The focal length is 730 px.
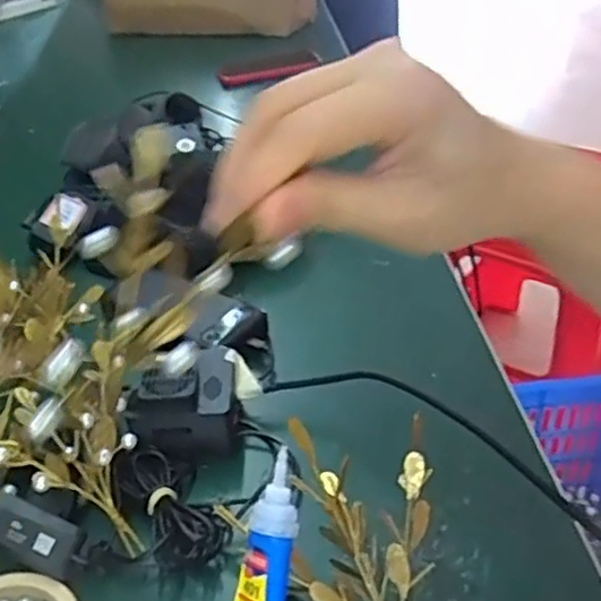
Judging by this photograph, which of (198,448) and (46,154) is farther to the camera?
(46,154)

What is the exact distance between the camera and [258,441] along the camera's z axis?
548 millimetres

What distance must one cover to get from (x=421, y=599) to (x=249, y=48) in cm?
111.0

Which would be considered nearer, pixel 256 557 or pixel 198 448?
pixel 256 557

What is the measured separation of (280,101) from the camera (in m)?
0.252

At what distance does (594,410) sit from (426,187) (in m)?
0.927

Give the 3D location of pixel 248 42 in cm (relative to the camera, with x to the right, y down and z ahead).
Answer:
(-9.6, -46.8, 132.9)

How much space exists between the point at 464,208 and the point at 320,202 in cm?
5.4

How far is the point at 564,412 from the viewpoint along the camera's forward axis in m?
1.110

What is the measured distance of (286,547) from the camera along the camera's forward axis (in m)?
0.415

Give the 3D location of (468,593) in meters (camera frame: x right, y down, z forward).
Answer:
(0.097, 0.172, 0.445)

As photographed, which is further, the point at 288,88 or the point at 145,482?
the point at 145,482

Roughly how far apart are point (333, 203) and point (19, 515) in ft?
1.039

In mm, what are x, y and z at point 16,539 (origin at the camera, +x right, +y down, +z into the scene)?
(-176, 148, 436)

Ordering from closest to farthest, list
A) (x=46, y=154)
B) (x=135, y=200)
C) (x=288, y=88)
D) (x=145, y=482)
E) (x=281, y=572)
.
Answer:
1. (x=288, y=88)
2. (x=135, y=200)
3. (x=281, y=572)
4. (x=145, y=482)
5. (x=46, y=154)

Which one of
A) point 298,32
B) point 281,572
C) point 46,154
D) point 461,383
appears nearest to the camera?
point 281,572

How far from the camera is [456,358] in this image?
1.984 ft

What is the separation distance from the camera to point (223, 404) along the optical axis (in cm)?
52.0

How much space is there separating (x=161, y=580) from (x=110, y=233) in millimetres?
256

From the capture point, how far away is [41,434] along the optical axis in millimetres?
248

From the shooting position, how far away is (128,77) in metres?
1.423

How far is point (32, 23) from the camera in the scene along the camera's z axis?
161.8 centimetres

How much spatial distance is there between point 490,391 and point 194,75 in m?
1.027
